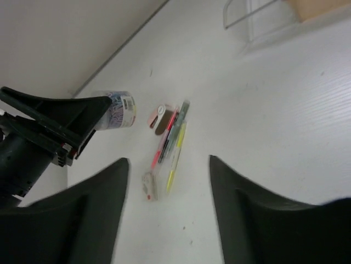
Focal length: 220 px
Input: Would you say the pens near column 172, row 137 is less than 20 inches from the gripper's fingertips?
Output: Yes.
